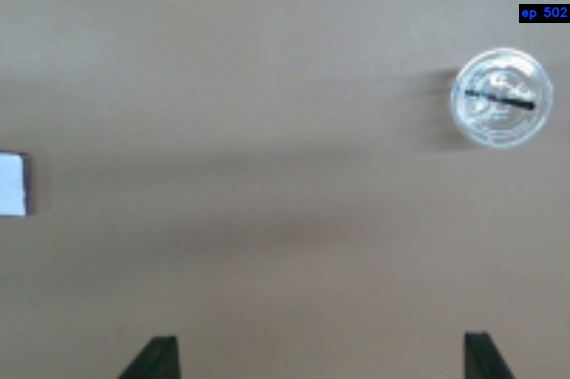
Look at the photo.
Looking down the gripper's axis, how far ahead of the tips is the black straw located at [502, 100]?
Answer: 321 millimetres
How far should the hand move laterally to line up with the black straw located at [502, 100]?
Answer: Right: 160 millimetres
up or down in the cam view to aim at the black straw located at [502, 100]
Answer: Up
